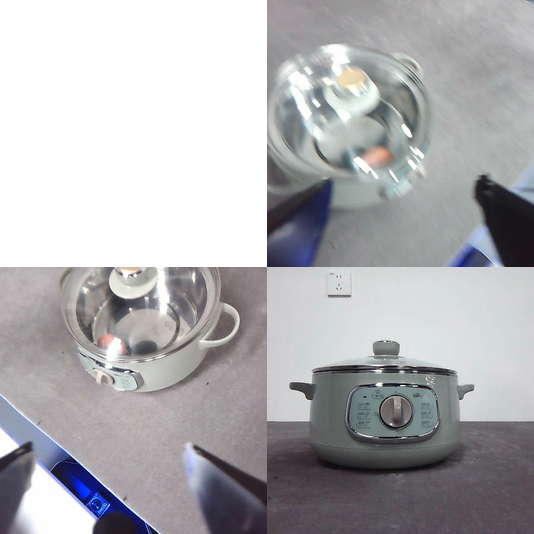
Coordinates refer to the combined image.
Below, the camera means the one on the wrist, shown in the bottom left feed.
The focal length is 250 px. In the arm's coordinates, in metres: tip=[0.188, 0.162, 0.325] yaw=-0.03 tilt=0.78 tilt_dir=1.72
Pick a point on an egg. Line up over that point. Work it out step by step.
Egg: pixel (110, 342)
Where the gripper would land: (140, 485)
Error right in the picture ≈ -0.041 m
Error up in the picture ≈ 0.245 m
Picture right, in the arm's axes = (cos(yaw), sin(yaw)) = (cos(-0.03), sin(-0.03)) = (1.000, -0.030)
Picture up, in the arm's axes = (-sin(yaw), cos(yaw)) = (0.030, 1.000)
Move = error right * picture right + error up * picture up = -0.041 * (1.000, -0.030) + 0.245 * (0.030, 1.000) = (-0.034, 0.246) m
New position = tip + move = (0.188, 0.162) + (-0.034, 0.246) = (0.154, 0.408) m
Length of the move = sqrt((-0.034)^2 + 0.246^2) = 0.248 m
Lined up before moving (within 0.02 m)? 0.248 >= 0.02, so no
